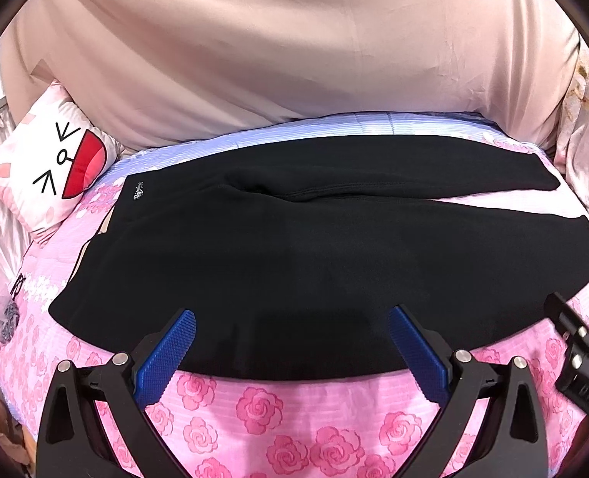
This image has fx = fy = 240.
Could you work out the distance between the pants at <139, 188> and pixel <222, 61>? approx. 27.5 cm
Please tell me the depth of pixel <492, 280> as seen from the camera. approx. 18.2 cm
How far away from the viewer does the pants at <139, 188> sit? approx. 36.5 cm
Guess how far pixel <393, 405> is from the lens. approx. 13.7 cm
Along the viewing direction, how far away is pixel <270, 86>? approx. 36.5 cm
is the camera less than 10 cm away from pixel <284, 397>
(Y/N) N
